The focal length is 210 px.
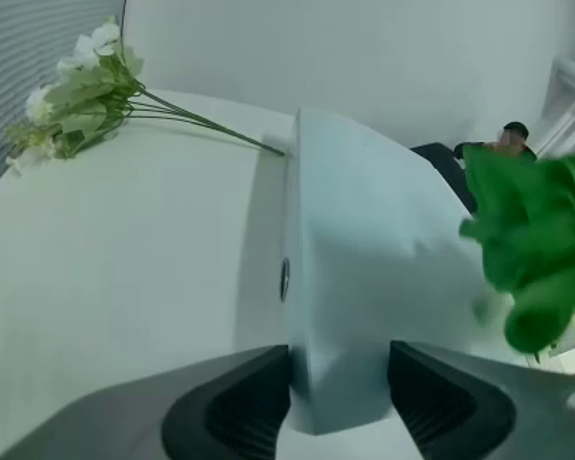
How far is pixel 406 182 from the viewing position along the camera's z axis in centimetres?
18.3

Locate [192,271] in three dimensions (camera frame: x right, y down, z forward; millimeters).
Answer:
(-71, 30, 157)

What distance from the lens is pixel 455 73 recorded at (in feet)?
2.83

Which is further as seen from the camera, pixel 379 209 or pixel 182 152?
pixel 182 152

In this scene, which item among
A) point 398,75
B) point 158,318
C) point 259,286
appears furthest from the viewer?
point 398,75

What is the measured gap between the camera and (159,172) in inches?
8.27

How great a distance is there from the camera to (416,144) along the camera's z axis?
1.25 m

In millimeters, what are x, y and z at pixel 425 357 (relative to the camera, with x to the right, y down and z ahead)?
(50, 49, 62)

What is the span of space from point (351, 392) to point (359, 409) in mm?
11

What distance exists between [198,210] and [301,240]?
0.389 ft

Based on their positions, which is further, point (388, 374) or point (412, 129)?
point (412, 129)

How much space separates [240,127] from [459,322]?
0.34 meters

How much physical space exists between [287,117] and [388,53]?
0.98 m

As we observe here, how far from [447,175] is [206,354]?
55.16 inches

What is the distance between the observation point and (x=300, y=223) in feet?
0.41

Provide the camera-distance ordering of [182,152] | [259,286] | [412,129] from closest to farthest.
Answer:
1. [259,286]
2. [182,152]
3. [412,129]

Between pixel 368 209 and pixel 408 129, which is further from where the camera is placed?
pixel 408 129

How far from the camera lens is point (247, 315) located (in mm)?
146

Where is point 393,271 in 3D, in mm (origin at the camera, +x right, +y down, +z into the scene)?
(63, 25, 115)

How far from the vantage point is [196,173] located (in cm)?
22.2

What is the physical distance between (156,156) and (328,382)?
0.26m

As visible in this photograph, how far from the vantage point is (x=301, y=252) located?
114 mm

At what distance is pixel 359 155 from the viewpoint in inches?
7.13
